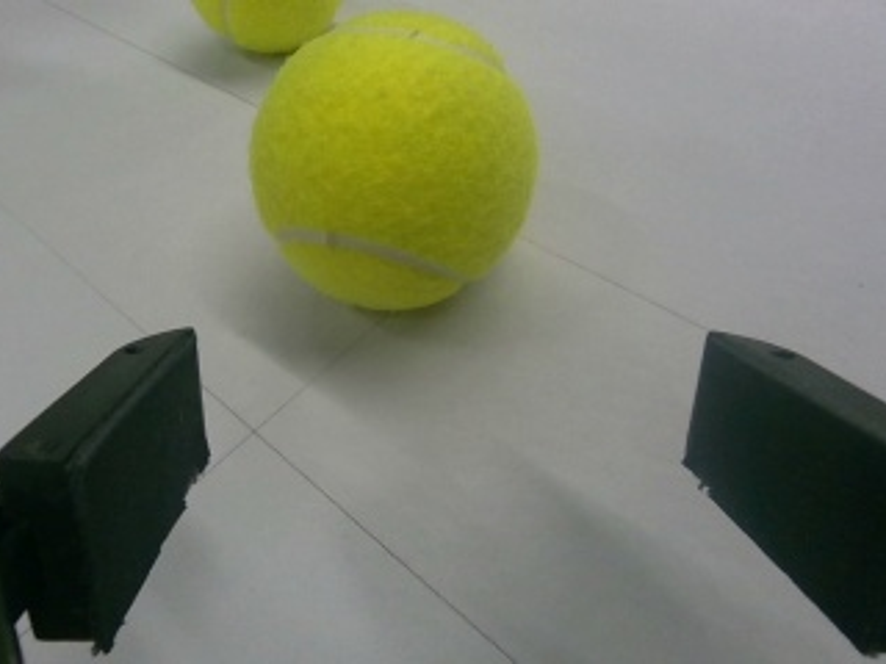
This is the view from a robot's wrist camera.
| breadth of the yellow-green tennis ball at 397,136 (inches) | 2.3 |
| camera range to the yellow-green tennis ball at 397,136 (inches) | 4.4 |
